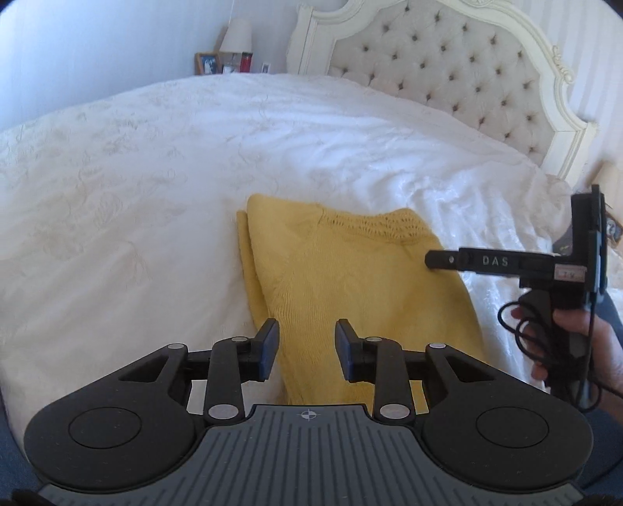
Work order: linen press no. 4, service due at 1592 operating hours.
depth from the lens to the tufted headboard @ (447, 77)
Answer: 43.1 in
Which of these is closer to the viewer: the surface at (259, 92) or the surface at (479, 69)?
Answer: the surface at (259, 92)
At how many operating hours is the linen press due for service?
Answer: The linen press is due for service at 1592 operating hours.
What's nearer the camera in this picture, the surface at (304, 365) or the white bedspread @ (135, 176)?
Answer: the surface at (304, 365)
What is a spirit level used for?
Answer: A spirit level is used to check whether a surface is perfectly horizontal or vertical.
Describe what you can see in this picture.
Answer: A folded yellow knitted garment lies on a white bedspread in front of a tufted headboard, with a black gripper in the foreground and a hand holding another black device at the right.
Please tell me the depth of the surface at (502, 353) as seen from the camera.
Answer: 9.6 in
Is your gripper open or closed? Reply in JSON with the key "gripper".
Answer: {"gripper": "open"}
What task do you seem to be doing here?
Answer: Folding a knitted garment on a bed
